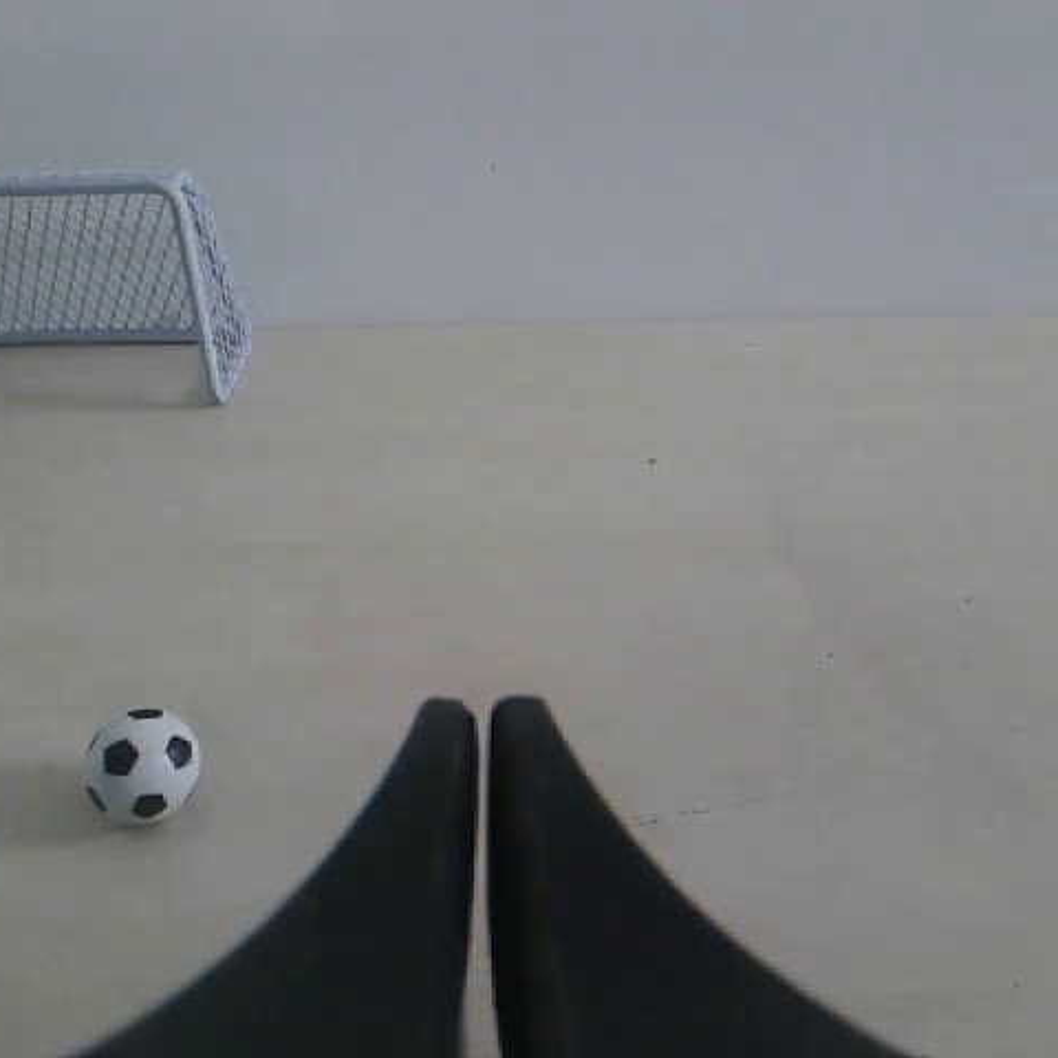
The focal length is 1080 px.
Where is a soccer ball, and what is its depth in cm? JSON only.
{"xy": [142, 759], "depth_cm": 33.8}
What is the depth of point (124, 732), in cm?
34.3
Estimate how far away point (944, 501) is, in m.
0.501
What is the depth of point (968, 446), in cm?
54.2
